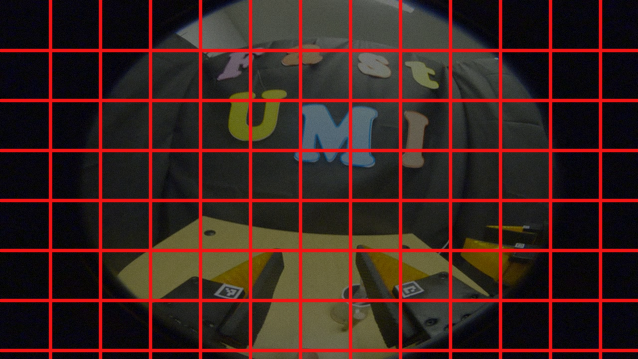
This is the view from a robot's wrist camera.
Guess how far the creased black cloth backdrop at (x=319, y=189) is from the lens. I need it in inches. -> 27.5 inches
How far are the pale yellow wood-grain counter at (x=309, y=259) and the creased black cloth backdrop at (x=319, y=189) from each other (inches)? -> 13.3 inches
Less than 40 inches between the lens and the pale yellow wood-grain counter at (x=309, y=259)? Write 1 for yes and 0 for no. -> 1
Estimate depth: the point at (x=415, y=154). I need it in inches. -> 25.2 inches
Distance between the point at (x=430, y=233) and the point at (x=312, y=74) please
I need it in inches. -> 43.2 inches
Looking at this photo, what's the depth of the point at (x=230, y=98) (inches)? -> 24.3 inches
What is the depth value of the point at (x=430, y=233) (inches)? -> 26.6 inches
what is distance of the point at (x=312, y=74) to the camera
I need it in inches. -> 22.7 inches
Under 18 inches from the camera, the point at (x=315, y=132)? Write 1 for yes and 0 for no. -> 0
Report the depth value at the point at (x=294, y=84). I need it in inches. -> 23.4 inches
